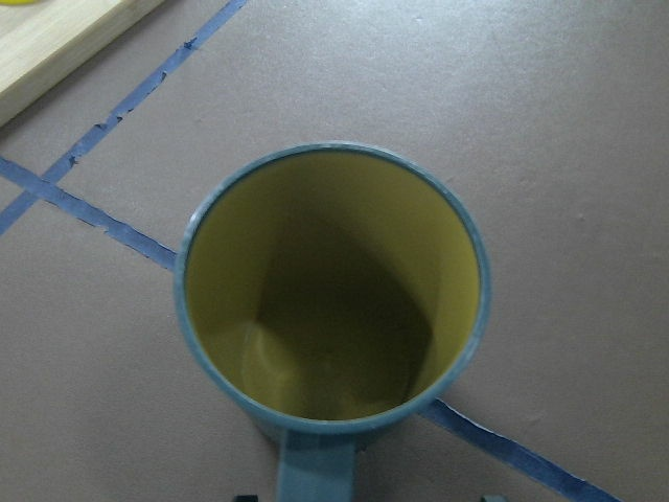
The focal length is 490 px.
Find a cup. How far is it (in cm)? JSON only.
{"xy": [332, 277], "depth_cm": 20.8}
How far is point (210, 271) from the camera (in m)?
0.152
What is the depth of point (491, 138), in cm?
28.0
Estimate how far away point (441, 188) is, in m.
0.143
